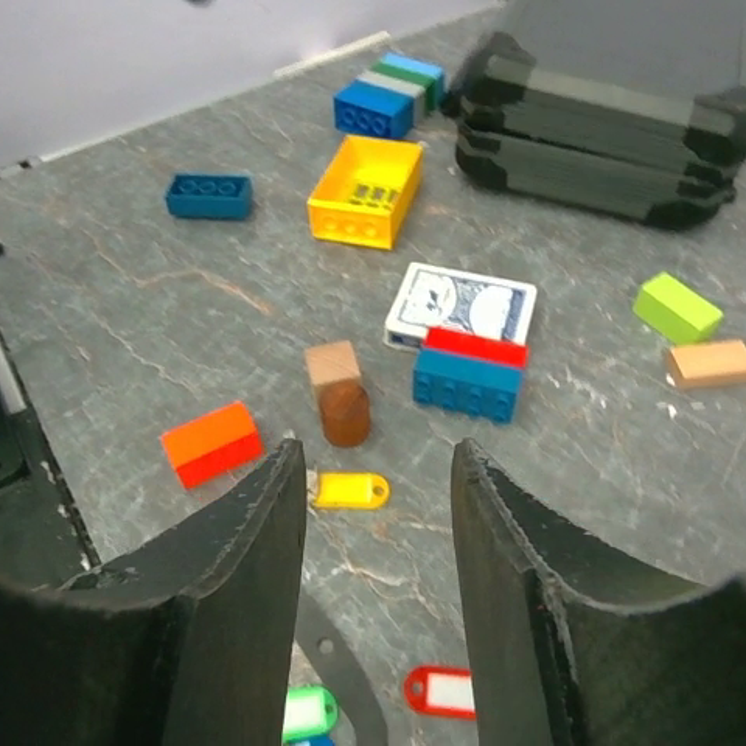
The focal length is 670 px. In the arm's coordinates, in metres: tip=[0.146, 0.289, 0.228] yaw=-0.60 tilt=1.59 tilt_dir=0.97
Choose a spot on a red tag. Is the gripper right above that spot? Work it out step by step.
Red tag: at (435, 684)
Going straight down, the gripper lands at: (393, 709)
Offset right in the picture ~ 0.020 m
Offset up in the picture ~ 0.010 m
Picture right, in the arm's axes = (cos(yaw), sin(yaw)) = (cos(-0.60), sin(-0.60)) = (0.825, -0.565)
Picture up, in the arm's axes = (-sin(yaw), cos(yaw)) = (0.565, 0.825)
Move = offset right * picture right + offset up * picture up = 0.020 * (0.825, -0.565) + 0.010 * (0.565, 0.825) = (0.022, -0.003) m
Target = tip + move = (0.146, 0.289) + (0.022, -0.003) = (0.168, 0.286) m
Length of the move = sqrt(0.022**2 + (-0.003)**2) = 0.022 m
Lined up (within 0.02 m)? 0.022 >= 0.02, so no
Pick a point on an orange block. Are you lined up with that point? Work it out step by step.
Orange block: at (212, 443)
Going straight down, the gripper lands at: (393, 709)
Offset right in the picture ~ -0.101 m
Offset up in the picture ~ 0.133 m
Picture right, in the arm's axes = (cos(yaw), sin(yaw)) = (cos(-0.60), sin(-0.60)) = (0.825, -0.565)
Picture up, in the arm's axes = (-sin(yaw), cos(yaw)) = (0.565, 0.825)
Move = offset right * picture right + offset up * picture up = -0.101 * (0.825, -0.565) + 0.133 * (0.565, 0.825) = (-0.008, 0.167) m
Target = tip + move = (0.146, 0.289) + (-0.008, 0.167) = (0.138, 0.456) m
Length of the move = sqrt((-0.008)**2 + 0.167**2) = 0.167 m
Lined up (within 0.02 m)? 0.167 >= 0.02, so no
